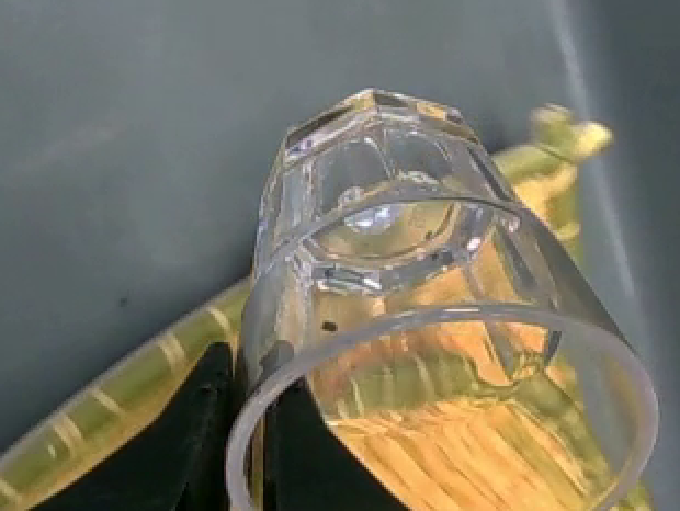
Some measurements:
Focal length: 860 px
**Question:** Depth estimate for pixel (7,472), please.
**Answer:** 18.3 cm from the camera.

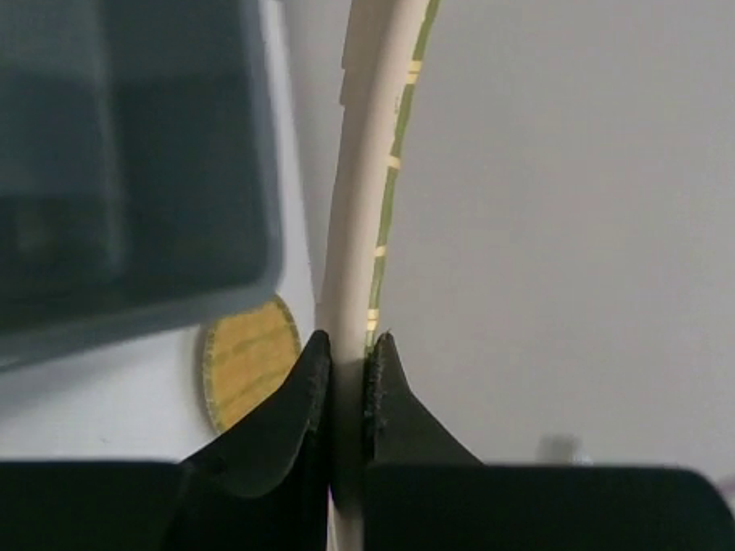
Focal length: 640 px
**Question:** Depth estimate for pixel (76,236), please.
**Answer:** 48.3 cm from the camera.

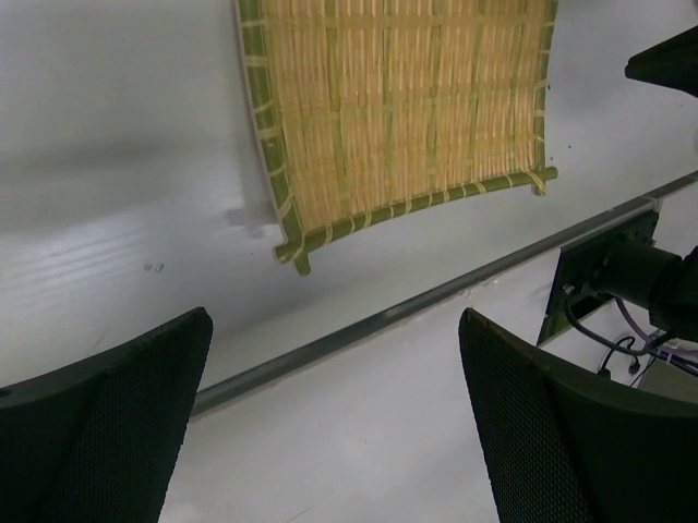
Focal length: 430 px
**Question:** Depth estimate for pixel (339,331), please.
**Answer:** 28.6 cm from the camera.

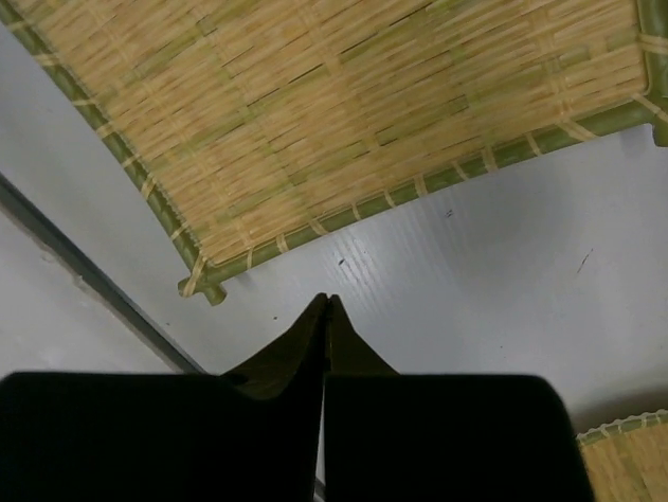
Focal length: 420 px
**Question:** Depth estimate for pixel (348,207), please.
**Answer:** 18.8 cm from the camera.

